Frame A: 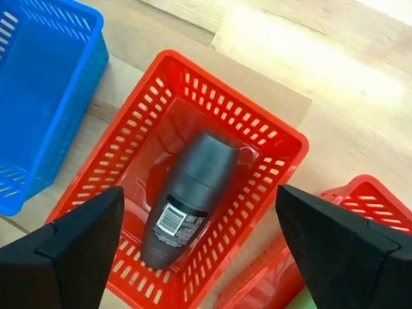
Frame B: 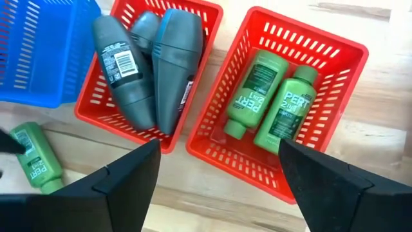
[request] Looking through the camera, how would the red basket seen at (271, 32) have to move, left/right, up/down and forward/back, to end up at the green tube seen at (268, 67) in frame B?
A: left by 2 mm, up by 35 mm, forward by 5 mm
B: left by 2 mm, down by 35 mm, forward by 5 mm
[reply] B
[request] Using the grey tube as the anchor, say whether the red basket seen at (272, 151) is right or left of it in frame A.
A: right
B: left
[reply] A
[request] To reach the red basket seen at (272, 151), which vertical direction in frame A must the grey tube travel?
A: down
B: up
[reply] B
